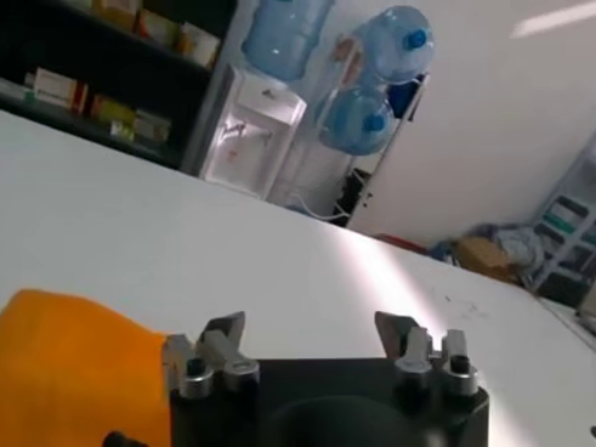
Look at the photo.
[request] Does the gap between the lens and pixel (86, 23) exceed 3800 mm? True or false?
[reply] False.
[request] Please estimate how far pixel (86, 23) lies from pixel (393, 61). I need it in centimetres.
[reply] Around 120.7 cm.
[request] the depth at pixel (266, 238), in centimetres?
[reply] Around 54.9 cm.
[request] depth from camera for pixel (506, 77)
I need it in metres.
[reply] Around 2.072 m.
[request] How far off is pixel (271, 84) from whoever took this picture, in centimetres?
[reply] Around 151.1 cm.
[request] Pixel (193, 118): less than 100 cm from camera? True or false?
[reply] False.
